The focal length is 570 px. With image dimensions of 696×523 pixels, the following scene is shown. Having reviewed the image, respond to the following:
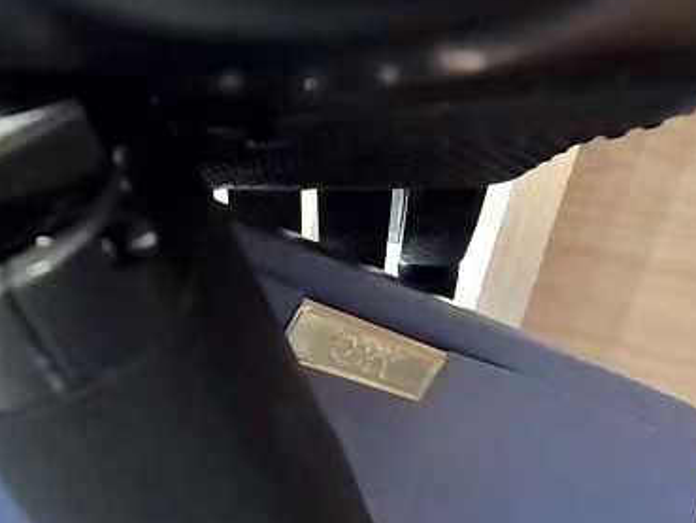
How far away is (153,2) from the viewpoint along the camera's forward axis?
0.047m

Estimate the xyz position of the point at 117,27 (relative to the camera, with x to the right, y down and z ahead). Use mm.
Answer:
(-20, -20, 48)

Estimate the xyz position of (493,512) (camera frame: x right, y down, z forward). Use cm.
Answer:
(2.9, 5.0, 11.5)

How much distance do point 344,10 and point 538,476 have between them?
101 mm

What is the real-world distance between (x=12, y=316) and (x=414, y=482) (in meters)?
0.081

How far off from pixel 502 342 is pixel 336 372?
0.103 ft

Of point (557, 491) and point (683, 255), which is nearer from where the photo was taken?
point (557, 491)

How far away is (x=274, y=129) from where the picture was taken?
0.061m

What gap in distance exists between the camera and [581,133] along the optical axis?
0.067 meters

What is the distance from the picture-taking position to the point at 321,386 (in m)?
0.094

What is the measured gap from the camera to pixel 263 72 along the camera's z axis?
2.07 inches

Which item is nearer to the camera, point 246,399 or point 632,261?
point 246,399

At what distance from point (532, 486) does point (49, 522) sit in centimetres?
9.4

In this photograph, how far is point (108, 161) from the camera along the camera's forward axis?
0.052 m

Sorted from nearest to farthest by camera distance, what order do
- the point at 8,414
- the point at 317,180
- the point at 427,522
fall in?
the point at 8,414 < the point at 317,180 < the point at 427,522

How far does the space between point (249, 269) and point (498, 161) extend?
0.105ft

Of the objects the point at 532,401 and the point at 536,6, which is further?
the point at 532,401

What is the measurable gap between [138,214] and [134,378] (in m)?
0.015

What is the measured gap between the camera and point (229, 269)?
6.1cm

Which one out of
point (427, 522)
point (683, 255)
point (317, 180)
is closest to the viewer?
point (317, 180)

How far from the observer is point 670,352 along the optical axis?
1.910 feet

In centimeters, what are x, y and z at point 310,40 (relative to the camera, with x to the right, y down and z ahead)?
(-0.3, -1.9, 5.0)

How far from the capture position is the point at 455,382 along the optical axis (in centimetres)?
10.5
